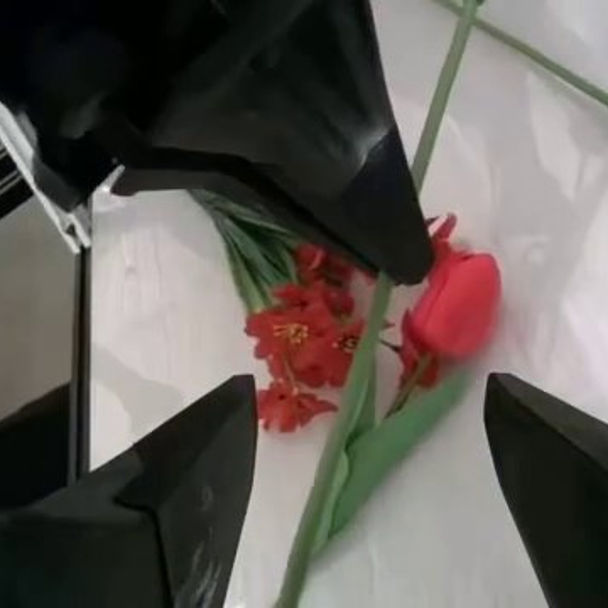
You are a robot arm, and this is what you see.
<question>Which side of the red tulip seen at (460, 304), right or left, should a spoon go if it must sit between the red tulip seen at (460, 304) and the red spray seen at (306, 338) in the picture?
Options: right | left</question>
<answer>left</answer>
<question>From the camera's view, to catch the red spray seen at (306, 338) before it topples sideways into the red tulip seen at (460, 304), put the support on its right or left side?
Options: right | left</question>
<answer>right</answer>
